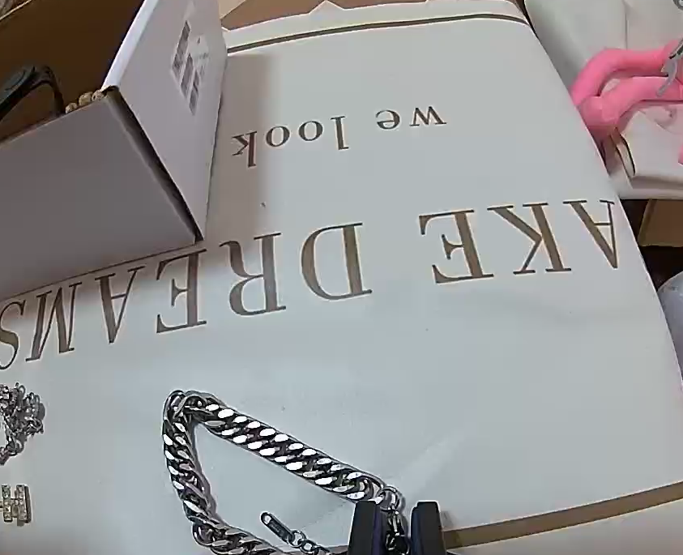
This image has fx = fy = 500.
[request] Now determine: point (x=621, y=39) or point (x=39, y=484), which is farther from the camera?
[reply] Point (x=621, y=39).
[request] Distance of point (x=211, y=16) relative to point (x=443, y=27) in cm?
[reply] 10.8 centimeters.
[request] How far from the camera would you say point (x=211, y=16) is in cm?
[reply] 19.5 centimeters.
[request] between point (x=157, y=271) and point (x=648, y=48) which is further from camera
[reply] Point (x=648, y=48).
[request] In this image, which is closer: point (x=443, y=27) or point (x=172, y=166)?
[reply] Point (x=172, y=166).
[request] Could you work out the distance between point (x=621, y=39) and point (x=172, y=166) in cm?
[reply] 71.1 centimeters.
